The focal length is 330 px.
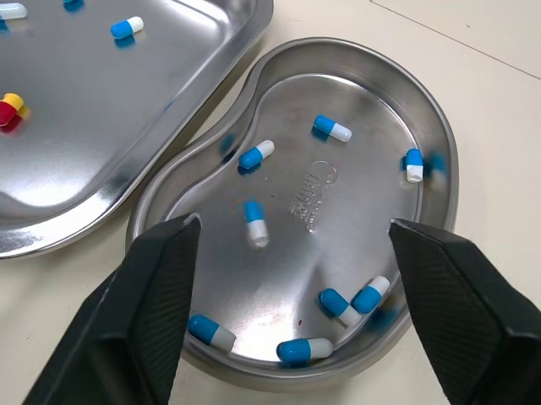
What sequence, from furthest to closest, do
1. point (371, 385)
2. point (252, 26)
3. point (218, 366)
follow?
1. point (252, 26)
2. point (371, 385)
3. point (218, 366)

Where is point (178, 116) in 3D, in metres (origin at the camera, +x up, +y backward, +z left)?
(0.039, -0.147, 0.041)

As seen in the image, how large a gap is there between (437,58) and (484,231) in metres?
0.136

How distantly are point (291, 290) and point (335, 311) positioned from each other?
0.068 feet

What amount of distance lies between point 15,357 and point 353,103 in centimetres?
20.0

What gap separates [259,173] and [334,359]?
9.3cm

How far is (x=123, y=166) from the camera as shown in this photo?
0.132 metres

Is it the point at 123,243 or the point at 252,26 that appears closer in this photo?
the point at 123,243

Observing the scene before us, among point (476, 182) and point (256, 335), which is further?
point (476, 182)

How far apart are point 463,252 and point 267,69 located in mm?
142

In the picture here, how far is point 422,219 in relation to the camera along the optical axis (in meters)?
0.163

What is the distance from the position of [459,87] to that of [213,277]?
21.2cm

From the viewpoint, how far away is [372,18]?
24.6 centimetres

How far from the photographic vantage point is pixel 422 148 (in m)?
0.185

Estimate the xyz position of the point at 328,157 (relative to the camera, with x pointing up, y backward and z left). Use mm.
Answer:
(26, -182, -31)

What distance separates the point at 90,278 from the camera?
13.5 cm

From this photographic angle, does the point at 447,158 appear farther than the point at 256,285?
Yes

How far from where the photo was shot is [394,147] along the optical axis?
0.189 meters

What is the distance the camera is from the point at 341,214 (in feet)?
0.549

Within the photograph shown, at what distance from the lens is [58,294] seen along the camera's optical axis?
13.1 cm

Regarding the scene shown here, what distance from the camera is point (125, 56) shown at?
0.622ft

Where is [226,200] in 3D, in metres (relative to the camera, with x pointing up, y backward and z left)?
(0.002, -0.160, 0.022)

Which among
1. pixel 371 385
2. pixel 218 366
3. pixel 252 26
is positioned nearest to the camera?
pixel 218 366
